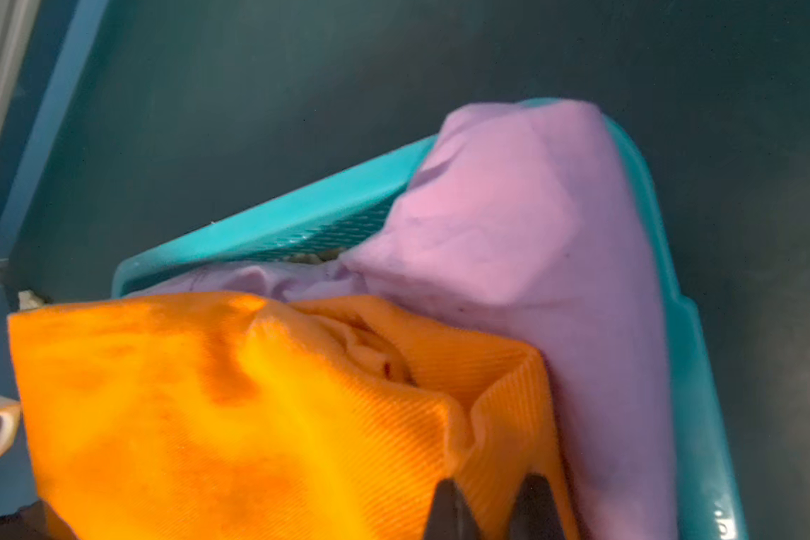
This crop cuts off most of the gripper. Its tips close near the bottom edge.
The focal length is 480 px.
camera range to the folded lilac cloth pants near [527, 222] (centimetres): 12.0
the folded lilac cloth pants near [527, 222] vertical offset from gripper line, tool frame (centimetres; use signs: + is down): -4.0
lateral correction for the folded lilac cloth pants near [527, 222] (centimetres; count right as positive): 1.4
